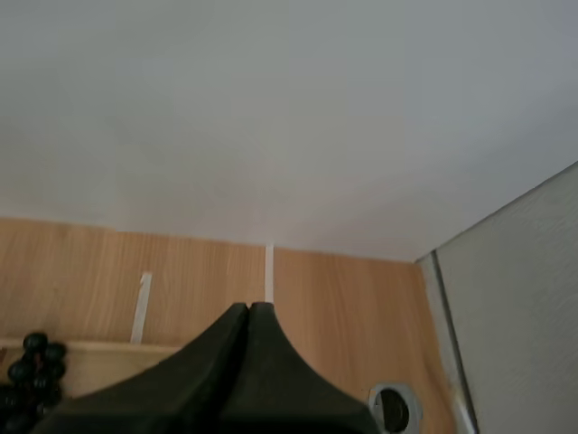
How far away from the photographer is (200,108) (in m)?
0.29

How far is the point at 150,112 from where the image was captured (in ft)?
0.95

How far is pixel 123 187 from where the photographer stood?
1.270 feet

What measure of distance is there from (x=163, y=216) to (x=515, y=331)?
460mm

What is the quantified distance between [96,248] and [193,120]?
25.8 cm

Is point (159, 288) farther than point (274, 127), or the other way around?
point (159, 288)

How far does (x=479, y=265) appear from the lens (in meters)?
0.48

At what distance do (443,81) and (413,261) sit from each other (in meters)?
0.39

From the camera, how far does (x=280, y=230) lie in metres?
0.49

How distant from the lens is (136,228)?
0.47m

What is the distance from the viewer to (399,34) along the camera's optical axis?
0.764ft

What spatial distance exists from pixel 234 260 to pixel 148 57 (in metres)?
0.31

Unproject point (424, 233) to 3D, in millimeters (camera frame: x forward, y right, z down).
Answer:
(511, 194, 19)

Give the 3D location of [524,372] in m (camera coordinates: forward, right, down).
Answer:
(0.409, 0.275, 0.180)

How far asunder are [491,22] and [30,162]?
413 millimetres

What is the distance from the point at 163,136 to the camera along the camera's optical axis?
0.32 meters

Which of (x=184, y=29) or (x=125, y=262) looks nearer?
(x=184, y=29)

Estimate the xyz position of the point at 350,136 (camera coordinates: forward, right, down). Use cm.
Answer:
(32.2, 5.5, -7.8)

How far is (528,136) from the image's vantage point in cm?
32.9

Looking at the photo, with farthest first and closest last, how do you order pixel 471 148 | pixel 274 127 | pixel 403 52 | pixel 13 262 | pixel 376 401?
pixel 376 401, pixel 13 262, pixel 471 148, pixel 274 127, pixel 403 52

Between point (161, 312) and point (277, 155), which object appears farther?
point (161, 312)

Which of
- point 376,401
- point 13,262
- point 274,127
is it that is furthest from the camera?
point 376,401

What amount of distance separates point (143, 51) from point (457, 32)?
0.21 metres
